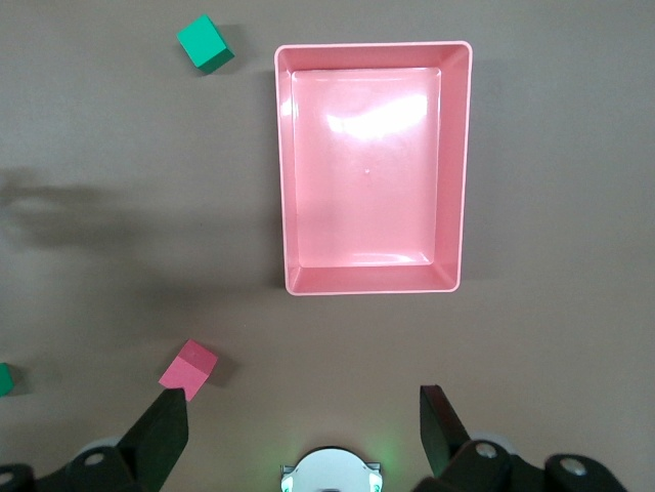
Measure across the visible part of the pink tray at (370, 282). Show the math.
True span ≈ 32.4 cm
Opposite edges: (372, 44), (377, 292)
Span in the image = √((377 - 372)² + (292 - 44)²) = 248 px
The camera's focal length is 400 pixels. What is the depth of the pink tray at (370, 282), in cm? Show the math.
Depth = focal length × true span / span in the image = 400 × 32.4 / 248 = 52.3 cm
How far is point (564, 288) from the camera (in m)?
0.653
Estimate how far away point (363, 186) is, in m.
0.614
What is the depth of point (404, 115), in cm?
58.7
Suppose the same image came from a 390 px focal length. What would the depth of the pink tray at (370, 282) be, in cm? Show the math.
Depth = focal length × true span / span in the image = 390 × 32.4 / 248 = 51.0 cm
